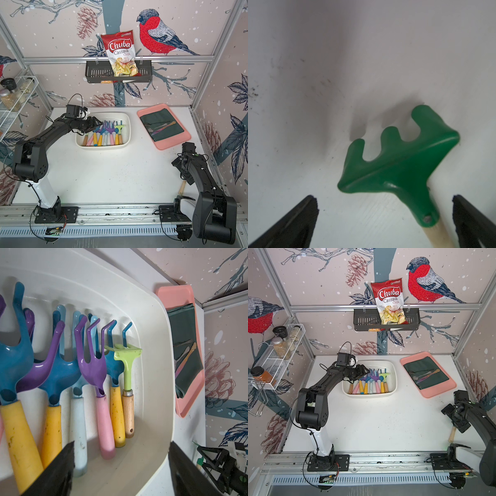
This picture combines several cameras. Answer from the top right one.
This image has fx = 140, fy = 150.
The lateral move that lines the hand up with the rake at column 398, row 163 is 8 millimeters to the right.
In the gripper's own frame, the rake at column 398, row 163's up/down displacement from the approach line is 34 millimeters up.
